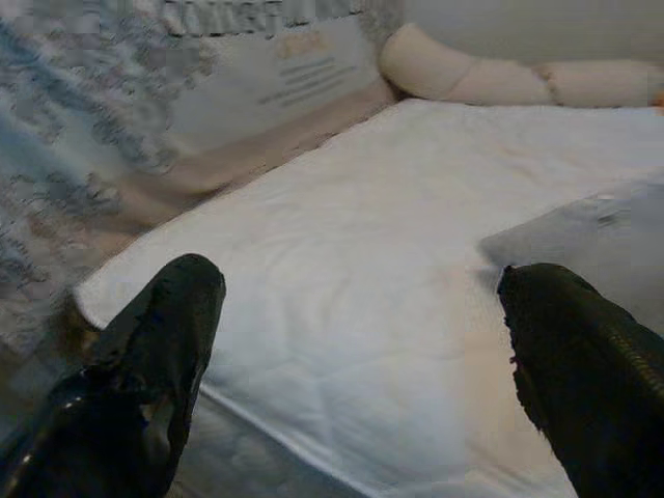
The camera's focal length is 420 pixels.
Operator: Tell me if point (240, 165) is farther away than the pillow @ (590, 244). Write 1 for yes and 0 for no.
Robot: 1
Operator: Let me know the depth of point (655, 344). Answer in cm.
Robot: 6.5 cm from the camera.
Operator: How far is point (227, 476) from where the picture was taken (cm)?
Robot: Somewhere near 50.2 cm.
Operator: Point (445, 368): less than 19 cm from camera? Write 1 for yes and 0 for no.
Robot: 0
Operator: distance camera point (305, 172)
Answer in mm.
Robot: 813 mm from the camera.
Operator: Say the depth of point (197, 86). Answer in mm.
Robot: It's 725 mm away.
